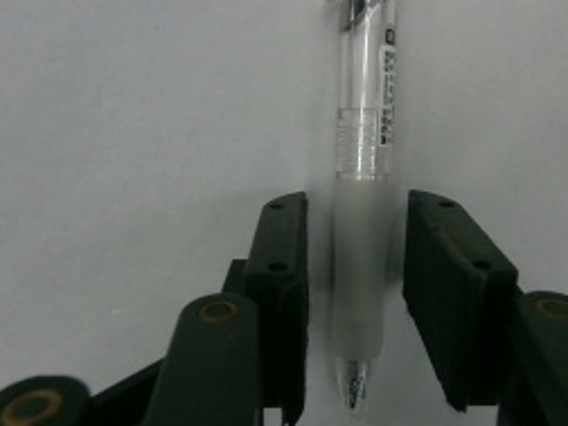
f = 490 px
Question: Work out how far point (x=334, y=172) is from the camera's viewpoint. Roughly is fine. Answer in a sentence.
Answer: The camera is separated from point (x=334, y=172) by 0.11 metres.

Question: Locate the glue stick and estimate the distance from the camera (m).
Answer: The camera can't see the glue stick from here.

Question: At which pixel can you see the white counter, and how far away, in m?
Answer: (x=10, y=98), 0.11 metres

Question: Please tell me the depth of point (x=188, y=203) as seen from the camera. Roughly is fine. Answer in a sentence.
Answer: In camera coordinates, point (x=188, y=203) has a depth of 0.11 metres.

Question: depth from camera for the pen
Roughly is fine. Answer in a sentence.
Answer: The camera sees the pen at a depth of 0.10 metres.

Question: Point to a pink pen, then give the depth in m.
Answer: I can't spot any pink pen.

